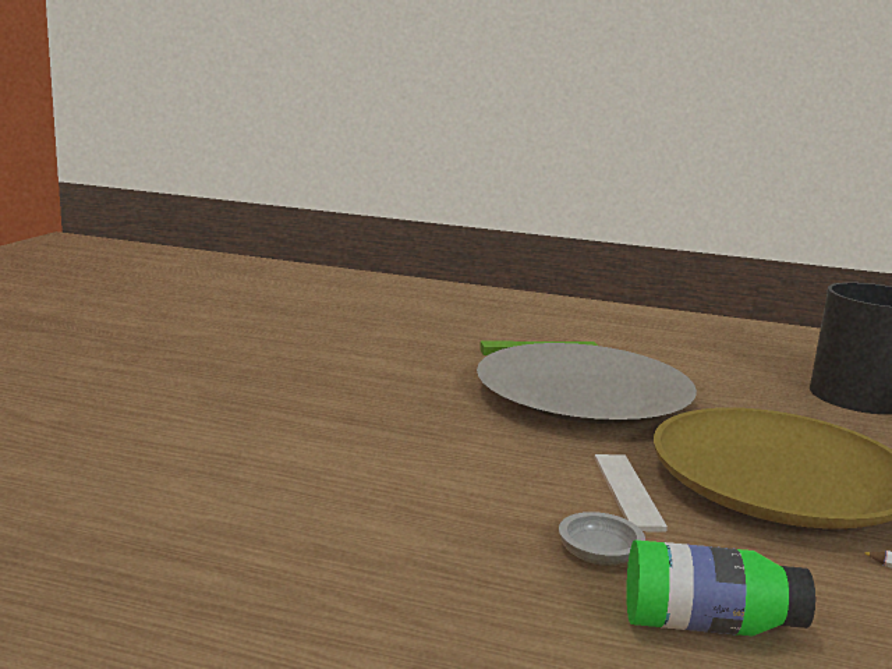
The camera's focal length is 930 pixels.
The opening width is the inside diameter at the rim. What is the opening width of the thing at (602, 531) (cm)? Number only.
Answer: 4.1
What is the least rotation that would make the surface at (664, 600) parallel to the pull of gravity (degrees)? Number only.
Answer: 11
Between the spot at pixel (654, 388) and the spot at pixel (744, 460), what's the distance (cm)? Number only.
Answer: 13.5
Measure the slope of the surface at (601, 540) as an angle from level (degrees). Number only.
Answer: 0
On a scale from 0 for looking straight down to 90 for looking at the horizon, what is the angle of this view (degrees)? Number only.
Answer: 73
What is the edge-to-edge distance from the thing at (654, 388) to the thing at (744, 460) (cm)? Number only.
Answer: 1.0
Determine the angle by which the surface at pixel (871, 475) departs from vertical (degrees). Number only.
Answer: 65
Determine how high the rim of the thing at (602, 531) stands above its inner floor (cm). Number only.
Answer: 0.9
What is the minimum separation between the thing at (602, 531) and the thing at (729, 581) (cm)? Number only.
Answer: 2.3
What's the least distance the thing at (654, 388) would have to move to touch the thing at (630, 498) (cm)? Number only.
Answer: 3.4
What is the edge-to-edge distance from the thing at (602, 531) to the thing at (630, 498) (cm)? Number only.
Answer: 1.0
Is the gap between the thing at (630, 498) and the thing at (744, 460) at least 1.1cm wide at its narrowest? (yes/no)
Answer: yes
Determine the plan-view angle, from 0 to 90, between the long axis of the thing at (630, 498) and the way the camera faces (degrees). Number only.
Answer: 5
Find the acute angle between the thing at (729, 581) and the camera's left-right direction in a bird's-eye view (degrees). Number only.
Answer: 5
